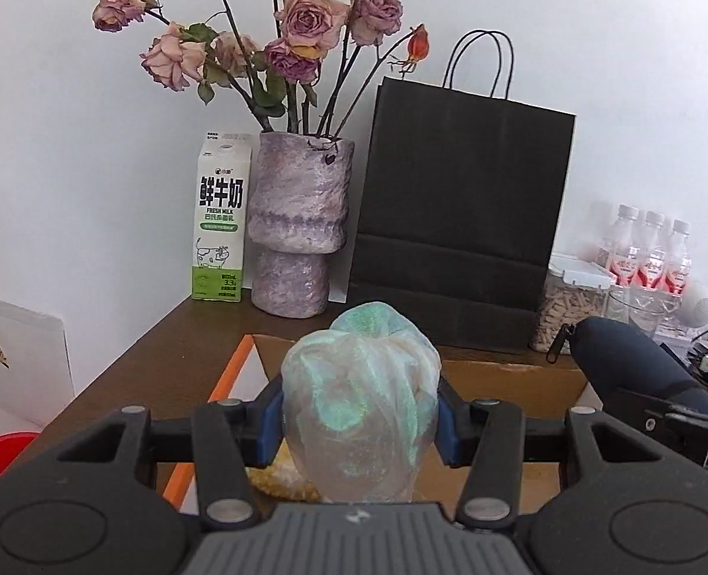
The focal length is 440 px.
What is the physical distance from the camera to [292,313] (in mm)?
587

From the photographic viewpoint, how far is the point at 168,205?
26.22 inches

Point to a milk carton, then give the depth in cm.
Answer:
(220, 222), 56.8 cm

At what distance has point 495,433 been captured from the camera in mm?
87

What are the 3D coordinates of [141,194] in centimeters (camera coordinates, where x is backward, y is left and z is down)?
(-66.3, 35.7, -15.4)

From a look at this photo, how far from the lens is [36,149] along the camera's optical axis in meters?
0.647

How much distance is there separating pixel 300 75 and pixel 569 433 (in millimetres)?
443

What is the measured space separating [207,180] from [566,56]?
0.559m

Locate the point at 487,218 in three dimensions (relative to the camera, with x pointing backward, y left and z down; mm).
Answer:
(-526, -167, -86)

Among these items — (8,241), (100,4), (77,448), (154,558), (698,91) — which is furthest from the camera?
(8,241)

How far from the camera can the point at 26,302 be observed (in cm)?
75.1

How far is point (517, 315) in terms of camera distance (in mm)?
552

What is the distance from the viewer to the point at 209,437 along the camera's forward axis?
0.084 metres

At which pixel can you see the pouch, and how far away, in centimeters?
[633,357], 17.8 centimeters

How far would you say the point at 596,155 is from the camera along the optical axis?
23.10 inches

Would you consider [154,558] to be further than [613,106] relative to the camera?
No

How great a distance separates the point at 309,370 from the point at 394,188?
433 millimetres

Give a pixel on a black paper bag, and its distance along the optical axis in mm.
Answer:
[460,211], 529 mm

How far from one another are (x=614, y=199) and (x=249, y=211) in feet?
1.836

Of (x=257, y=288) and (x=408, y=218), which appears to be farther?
(x=257, y=288)
